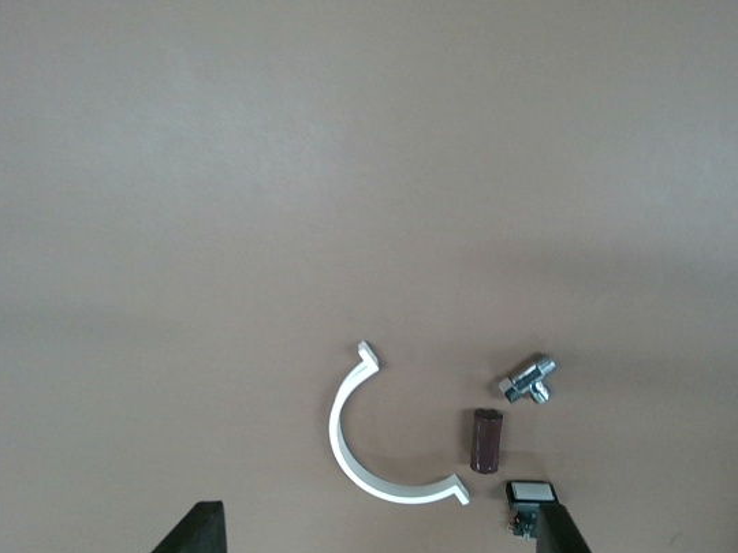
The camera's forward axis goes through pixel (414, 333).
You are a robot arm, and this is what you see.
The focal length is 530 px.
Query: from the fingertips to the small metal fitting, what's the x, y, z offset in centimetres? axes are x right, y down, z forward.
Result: (12.4, -1.6, 35.7)
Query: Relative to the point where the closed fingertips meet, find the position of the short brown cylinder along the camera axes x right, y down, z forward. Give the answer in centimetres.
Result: (8.2, 4.4, 36.7)
